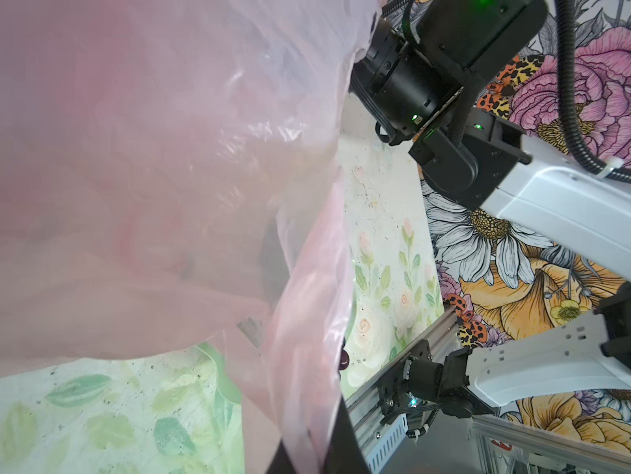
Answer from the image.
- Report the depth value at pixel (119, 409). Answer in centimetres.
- Roughly 22.9 centimetres from the viewpoint.
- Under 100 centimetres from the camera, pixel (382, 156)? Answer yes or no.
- Yes
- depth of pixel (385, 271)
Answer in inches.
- Estimated at 21.3 inches.
